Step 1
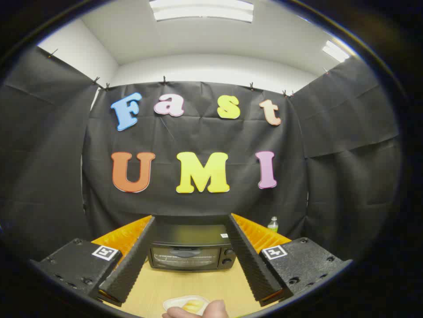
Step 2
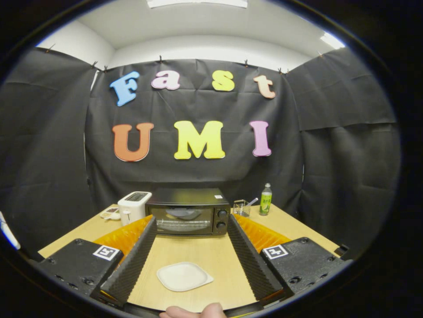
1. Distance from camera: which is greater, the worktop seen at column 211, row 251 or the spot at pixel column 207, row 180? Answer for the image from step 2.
the spot at pixel column 207, row 180
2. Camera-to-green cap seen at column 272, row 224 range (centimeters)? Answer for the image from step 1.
64cm
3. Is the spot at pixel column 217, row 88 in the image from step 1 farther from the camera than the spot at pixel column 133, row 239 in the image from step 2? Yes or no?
yes
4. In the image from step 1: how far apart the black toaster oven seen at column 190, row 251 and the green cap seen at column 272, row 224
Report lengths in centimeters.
47cm
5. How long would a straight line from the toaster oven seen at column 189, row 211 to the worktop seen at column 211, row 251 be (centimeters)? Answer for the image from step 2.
20cm
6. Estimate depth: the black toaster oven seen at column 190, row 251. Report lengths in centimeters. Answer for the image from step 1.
40cm
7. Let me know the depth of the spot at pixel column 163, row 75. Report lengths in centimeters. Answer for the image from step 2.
97cm
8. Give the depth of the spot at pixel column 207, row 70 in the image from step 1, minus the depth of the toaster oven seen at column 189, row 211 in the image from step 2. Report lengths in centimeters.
100cm
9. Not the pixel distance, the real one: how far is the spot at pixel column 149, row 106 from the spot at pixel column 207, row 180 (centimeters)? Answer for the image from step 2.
76cm
